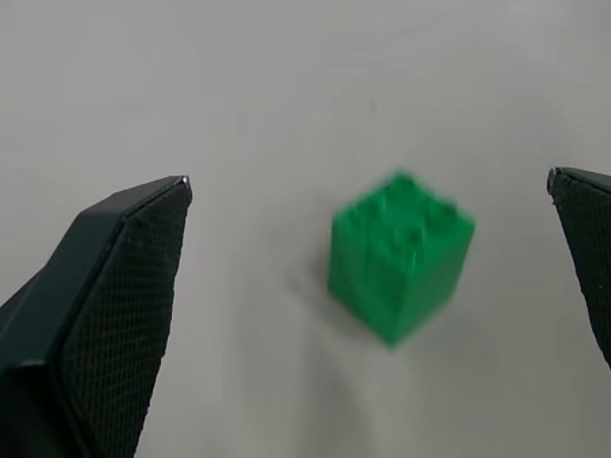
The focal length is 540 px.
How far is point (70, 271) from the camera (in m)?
0.07
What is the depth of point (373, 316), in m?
0.17
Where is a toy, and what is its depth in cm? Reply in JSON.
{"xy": [401, 240], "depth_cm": 15.1}
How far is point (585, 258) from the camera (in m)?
0.09
